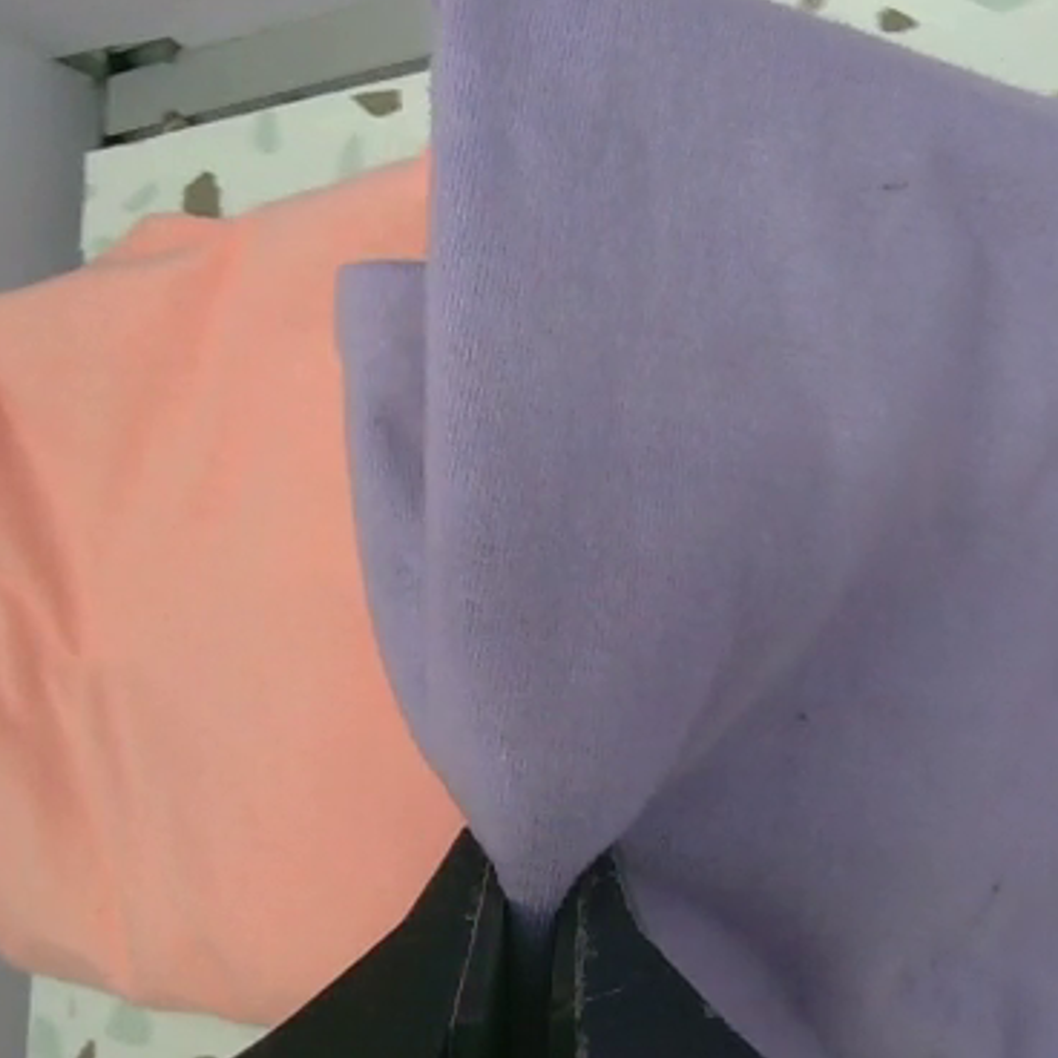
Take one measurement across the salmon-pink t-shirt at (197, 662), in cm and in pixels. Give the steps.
True span: about 23.8 cm
Opposite edges: (174, 215), (215, 1013)
Span in pixels = sqrt((215 - 174)^2 + (1013 - 215)^2) = 799 px
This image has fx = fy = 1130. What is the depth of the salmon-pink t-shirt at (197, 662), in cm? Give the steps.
Depth = focal length * true span / span in pixels = 1130 * 23.8 / 799 = 33.7 cm
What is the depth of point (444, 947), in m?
0.099
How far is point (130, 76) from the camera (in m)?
0.395
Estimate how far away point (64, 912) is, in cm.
33.2
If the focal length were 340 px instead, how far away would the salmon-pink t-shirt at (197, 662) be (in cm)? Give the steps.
Depth = focal length * true span / span in pixels = 340 * 23.8 / 799 = 10.1 cm
